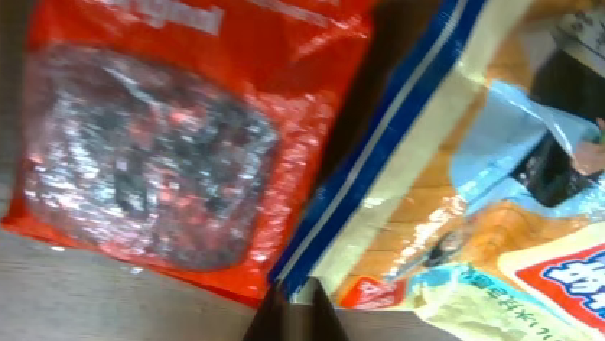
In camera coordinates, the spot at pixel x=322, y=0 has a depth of 11.8cm.
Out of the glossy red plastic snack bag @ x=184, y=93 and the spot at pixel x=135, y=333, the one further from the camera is the spot at pixel x=135, y=333.
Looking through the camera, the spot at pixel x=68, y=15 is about 12.1cm away.
